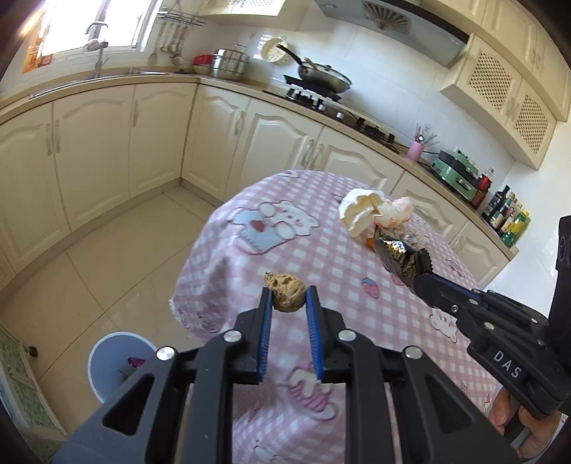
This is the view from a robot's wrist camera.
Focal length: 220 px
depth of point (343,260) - 0.27 m
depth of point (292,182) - 0.38 m
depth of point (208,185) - 1.31 m
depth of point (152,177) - 1.13 m
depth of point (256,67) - 1.29 m
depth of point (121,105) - 0.64 m
